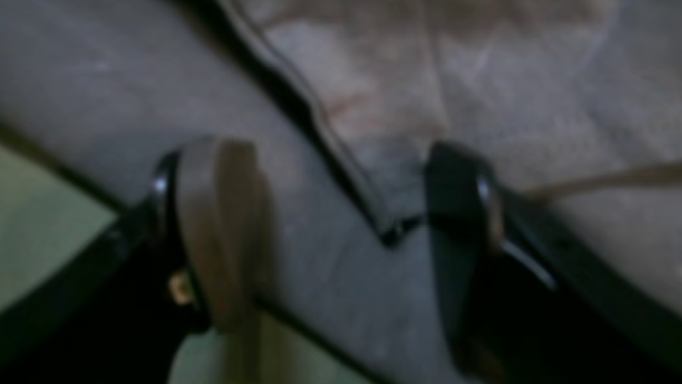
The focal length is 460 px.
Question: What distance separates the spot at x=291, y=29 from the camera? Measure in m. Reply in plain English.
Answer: It's about 0.113 metres away.

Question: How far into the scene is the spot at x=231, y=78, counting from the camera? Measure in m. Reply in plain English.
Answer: I'd estimate 0.116 metres.

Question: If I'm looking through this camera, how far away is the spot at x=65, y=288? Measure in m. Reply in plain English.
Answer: Close to 0.068 metres.

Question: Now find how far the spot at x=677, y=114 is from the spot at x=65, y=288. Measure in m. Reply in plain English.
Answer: Roughly 0.131 metres.

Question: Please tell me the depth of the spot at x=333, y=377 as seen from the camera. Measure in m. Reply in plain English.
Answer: Depth: 0.110 metres.

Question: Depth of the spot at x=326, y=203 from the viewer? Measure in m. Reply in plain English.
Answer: Somewhere near 0.109 metres.

